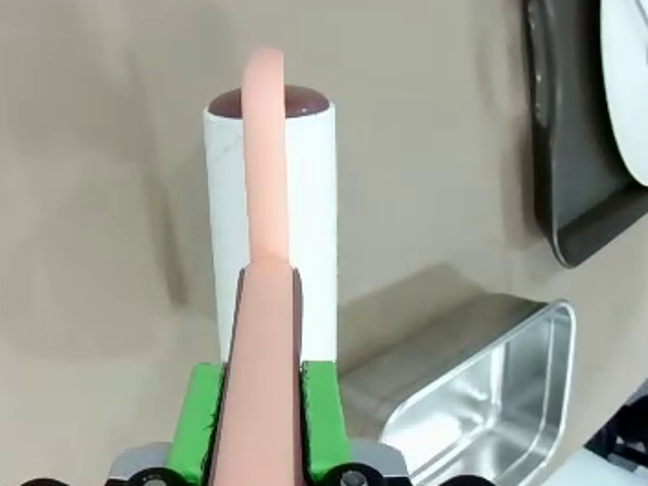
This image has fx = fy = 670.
point-to-point distance the spot at x=87, y=418–the spot at x=94, y=462 (m):
0.023
point-to-point distance the spot at x=518, y=59–the spot at x=387, y=462 (m):
0.348
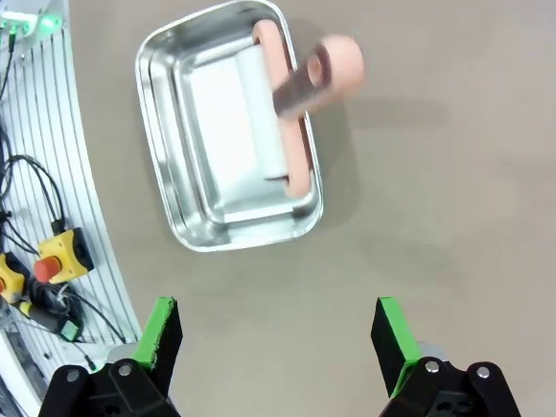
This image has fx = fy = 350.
point-to-point distance the spot at x=183, y=86–the spot at x=94, y=8 (m):
0.166
point-to-point distance the spot at x=548, y=130–the spot at x=228, y=224 (m):
0.317
